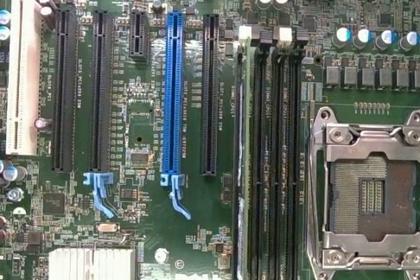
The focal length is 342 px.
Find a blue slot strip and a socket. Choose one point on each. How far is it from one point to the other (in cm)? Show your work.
Blue slot strip: pixel (172, 94), depth ~ 19.0 cm
Socket: pixel (373, 187), depth ~ 19.8 cm
Gap across the image ~ 12.8 cm
Depth gap = 19.8 - 19.0 = 0.8 cm
Straight-line distance = sqrt(gap across the image**2 + depth gap**2) = sqrt(12.8**2 + 0.8**2) = 12.8 cm
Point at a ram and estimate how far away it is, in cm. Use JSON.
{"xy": [244, 170], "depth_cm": 19.2}
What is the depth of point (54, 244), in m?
0.192
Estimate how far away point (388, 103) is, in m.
0.201
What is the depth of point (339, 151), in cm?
19.3
